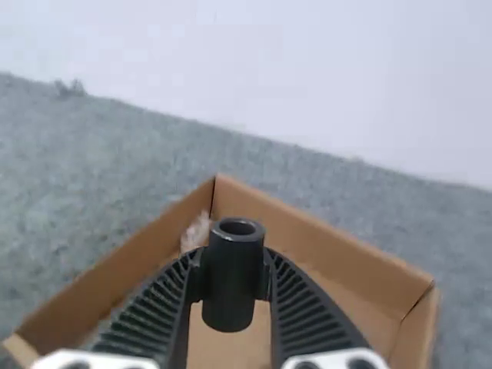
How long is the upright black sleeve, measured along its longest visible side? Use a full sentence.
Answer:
The estimated length of the upright black sleeve is 3.8 centimetres.
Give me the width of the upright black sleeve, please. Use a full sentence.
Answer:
The estimated width of the upright black sleeve is 2.1 centimetres.
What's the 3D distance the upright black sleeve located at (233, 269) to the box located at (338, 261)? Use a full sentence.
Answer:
distance from the upright black sleeve to the box is roughly 13.6 centimetres
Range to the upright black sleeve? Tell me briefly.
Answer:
The depth of the upright black sleeve is 11.0 centimetres.
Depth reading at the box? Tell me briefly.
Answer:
Measured from the camera, the box is 22.8 centimetres away.
